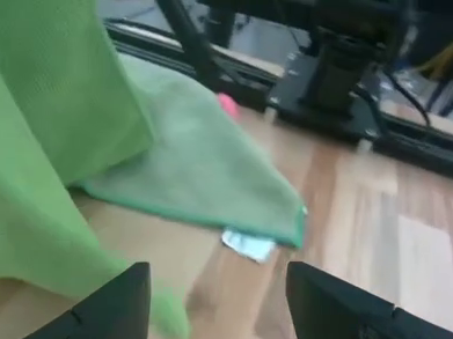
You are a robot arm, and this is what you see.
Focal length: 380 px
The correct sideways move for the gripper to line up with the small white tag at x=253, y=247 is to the right.
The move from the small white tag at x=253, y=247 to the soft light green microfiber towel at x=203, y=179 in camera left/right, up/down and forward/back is 3.4 centimetres to the left, 5.1 centimetres up and 3.3 centimetres forward.
